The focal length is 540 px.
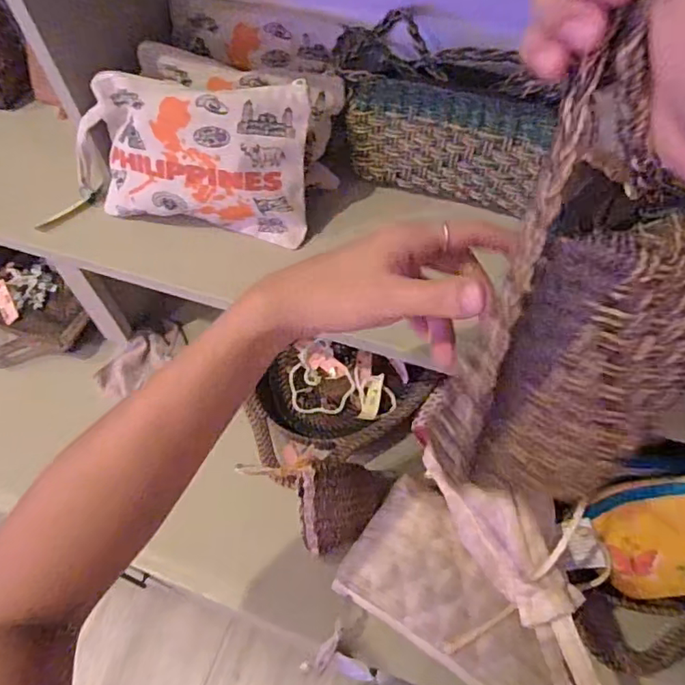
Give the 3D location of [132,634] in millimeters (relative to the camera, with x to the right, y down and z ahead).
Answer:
(-529, 720, 1450)

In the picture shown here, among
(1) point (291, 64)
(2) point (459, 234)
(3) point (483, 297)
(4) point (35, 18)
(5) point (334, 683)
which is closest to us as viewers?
(3) point (483, 297)

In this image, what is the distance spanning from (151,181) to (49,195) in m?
0.333

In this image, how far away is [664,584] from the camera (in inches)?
18.82

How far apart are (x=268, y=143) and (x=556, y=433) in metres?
0.334

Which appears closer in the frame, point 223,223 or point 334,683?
point 223,223

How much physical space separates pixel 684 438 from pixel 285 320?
333 millimetres

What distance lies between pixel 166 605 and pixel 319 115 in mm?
1371

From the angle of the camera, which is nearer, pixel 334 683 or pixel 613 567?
pixel 613 567

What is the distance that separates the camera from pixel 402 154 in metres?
0.518

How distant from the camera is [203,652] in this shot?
56.54 inches

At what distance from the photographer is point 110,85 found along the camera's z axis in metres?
0.476

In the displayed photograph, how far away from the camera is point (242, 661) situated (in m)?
1.422

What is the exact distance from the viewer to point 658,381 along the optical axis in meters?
0.284

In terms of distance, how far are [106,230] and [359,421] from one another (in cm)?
52.4

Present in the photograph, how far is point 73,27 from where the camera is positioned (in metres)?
0.467

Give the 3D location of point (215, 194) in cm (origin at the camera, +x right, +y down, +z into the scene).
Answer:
(-11.9, -14.1, 49.3)

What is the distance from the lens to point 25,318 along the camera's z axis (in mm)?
744

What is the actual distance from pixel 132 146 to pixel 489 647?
0.540 metres

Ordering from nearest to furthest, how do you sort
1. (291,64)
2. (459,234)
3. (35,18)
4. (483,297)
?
(483,297)
(459,234)
(35,18)
(291,64)

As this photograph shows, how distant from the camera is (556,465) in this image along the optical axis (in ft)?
1.086

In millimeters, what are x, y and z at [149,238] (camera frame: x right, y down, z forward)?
(-332, -184, 913)
